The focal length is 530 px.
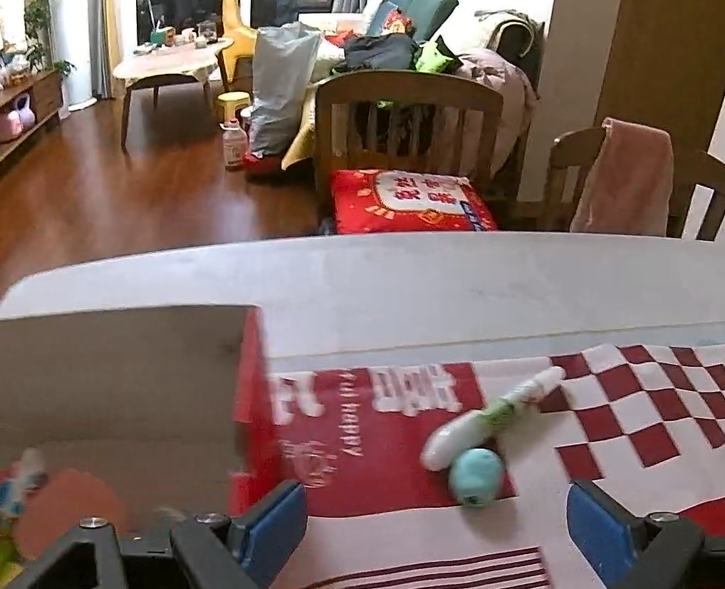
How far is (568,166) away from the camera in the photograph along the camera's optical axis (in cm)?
93.5

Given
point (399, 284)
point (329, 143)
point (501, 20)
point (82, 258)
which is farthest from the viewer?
point (82, 258)

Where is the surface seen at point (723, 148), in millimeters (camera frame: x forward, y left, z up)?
(1010, -821, 374)

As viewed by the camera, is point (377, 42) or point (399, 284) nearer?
point (399, 284)

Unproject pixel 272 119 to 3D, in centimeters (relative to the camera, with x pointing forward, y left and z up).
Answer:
(235.2, 42.7, 80.7)

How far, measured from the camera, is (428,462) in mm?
323

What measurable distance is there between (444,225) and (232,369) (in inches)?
30.63

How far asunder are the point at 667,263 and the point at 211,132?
3069 millimetres

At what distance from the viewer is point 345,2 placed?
4.188 meters

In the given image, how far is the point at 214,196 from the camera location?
2.400m

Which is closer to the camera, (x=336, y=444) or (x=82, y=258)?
(x=336, y=444)

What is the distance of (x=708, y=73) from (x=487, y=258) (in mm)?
2245

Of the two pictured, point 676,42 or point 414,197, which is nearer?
point 414,197

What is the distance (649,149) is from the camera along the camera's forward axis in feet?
3.027

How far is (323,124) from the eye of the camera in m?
1.223

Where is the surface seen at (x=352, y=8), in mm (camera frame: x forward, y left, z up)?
(4211, 161, 2505)

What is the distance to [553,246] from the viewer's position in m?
0.577

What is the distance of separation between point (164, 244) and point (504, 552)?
201.9 centimetres

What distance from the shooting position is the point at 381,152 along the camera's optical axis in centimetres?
180.6

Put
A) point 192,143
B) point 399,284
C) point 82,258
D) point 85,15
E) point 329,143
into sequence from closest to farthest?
point 399,284
point 329,143
point 82,258
point 192,143
point 85,15

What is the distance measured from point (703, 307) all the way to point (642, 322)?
0.337ft

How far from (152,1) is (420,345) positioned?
4.819 meters

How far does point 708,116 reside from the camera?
6.842ft
